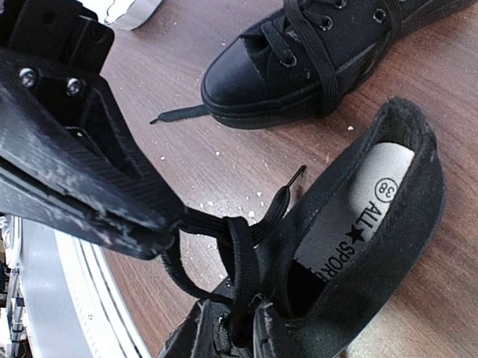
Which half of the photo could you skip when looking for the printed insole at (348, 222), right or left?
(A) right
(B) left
B
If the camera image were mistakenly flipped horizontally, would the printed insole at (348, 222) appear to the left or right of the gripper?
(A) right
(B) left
B
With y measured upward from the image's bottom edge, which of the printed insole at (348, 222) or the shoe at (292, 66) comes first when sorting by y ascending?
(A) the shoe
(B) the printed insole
B
